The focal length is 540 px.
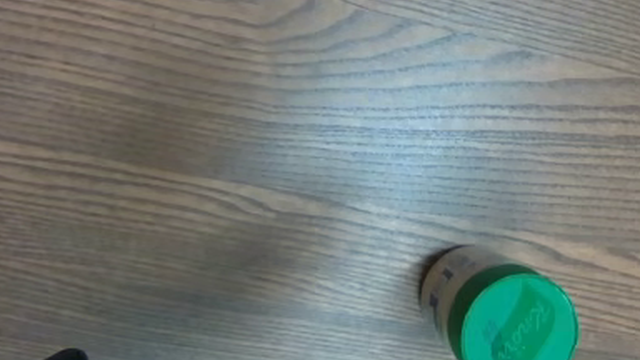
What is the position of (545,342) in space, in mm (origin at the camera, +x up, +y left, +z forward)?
(-84, -117, 268)

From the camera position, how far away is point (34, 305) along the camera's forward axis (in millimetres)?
338

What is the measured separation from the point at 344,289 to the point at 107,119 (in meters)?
0.178

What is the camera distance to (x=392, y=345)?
353 mm

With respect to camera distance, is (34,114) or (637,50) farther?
(637,50)

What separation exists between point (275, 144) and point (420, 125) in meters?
0.093

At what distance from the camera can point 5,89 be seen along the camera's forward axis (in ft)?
1.088

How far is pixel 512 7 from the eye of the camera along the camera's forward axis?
34.8 cm

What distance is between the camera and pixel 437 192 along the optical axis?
0.350 m

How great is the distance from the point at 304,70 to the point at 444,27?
0.095 m

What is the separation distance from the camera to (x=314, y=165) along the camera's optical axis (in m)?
0.344

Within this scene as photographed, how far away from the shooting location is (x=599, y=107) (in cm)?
35.4

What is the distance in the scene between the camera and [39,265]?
0.337 meters

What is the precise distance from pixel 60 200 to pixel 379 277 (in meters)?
0.199

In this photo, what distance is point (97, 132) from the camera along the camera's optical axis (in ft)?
1.101

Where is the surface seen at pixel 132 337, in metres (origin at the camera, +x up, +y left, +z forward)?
(-0.097, 0.114, 0.342)

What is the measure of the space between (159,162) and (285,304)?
117mm

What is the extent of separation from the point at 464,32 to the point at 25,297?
0.316m

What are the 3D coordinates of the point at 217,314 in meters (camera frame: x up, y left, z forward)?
(-0.084, 0.063, 0.345)
